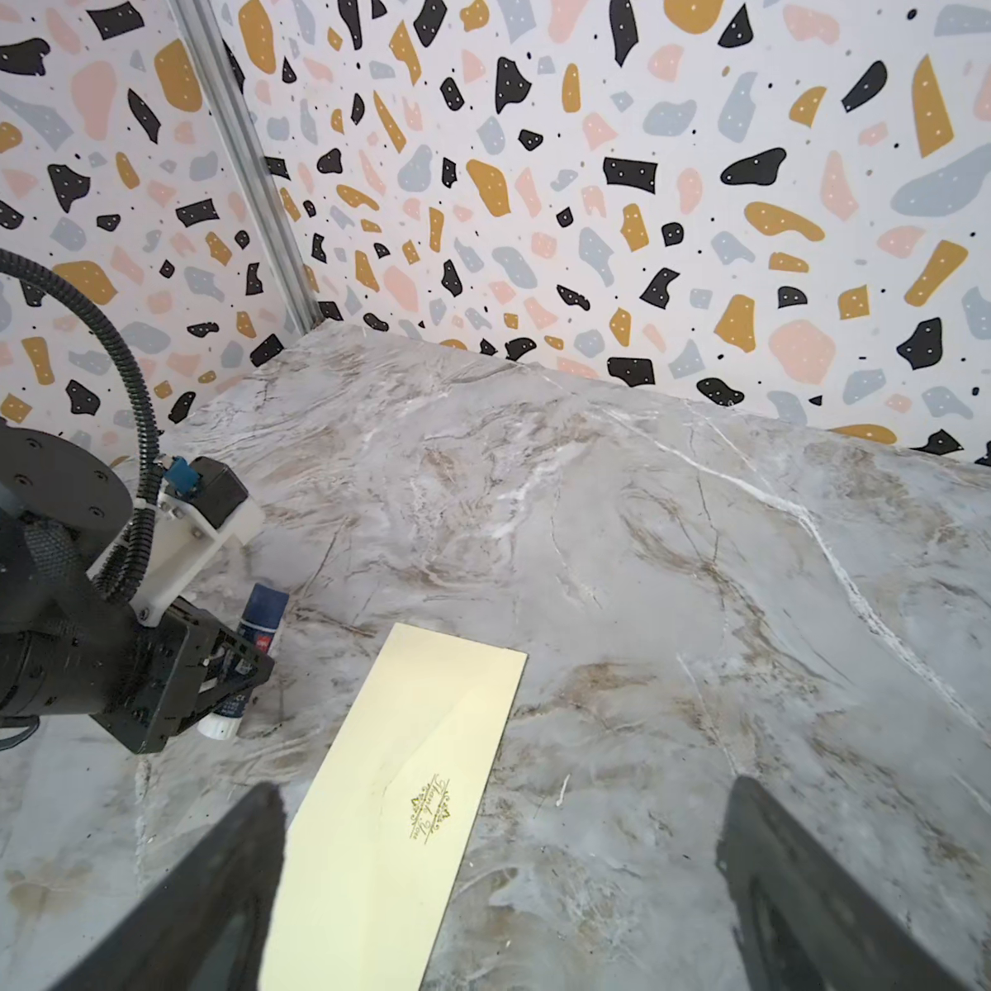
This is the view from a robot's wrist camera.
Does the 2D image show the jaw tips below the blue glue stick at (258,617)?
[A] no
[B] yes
B
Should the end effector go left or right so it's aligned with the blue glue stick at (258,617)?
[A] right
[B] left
B
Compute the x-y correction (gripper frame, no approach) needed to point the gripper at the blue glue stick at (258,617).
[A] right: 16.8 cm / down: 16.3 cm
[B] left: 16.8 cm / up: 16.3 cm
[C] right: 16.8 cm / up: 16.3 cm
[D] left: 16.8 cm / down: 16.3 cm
D
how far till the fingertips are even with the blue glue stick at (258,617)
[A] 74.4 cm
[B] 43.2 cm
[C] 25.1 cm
C
